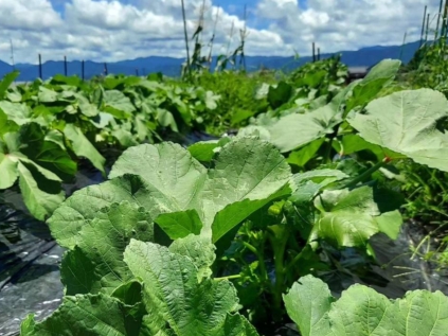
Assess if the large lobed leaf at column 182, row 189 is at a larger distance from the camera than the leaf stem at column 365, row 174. No
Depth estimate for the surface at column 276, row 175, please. Approx. 1.14 m
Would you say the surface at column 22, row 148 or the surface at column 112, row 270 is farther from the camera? The surface at column 22, row 148
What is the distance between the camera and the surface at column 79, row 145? Approx. 1.99 m
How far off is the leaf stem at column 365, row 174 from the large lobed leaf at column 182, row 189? Approx. 0.37 m
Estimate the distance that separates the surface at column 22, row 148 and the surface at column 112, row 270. Approx. 0.68 m
